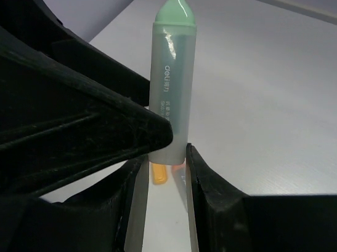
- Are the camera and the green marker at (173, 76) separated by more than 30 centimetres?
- no
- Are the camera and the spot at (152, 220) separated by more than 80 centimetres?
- no
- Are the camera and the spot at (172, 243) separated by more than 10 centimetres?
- yes
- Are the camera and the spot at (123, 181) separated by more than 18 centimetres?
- no
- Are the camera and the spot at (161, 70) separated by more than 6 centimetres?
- yes
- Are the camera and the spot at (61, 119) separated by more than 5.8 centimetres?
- yes
